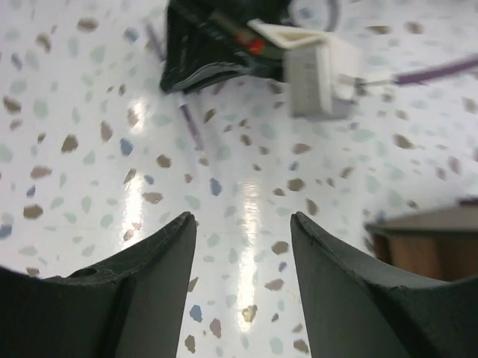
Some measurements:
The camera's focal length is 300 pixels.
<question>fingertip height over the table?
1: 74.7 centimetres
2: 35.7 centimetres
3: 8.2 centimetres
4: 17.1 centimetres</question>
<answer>4</answer>
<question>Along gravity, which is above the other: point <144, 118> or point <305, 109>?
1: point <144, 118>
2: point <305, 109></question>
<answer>2</answer>
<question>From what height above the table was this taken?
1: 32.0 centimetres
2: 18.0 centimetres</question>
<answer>1</answer>
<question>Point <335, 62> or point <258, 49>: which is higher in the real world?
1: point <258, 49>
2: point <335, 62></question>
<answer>2</answer>
